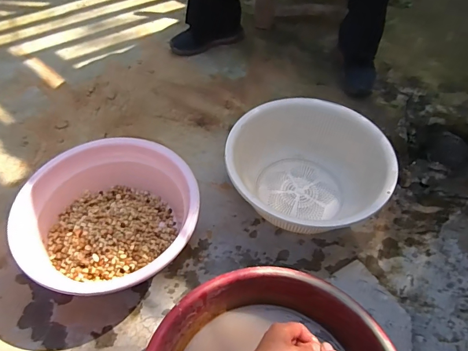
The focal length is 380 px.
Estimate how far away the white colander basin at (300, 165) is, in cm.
88.5
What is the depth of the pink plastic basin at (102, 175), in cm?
82.2
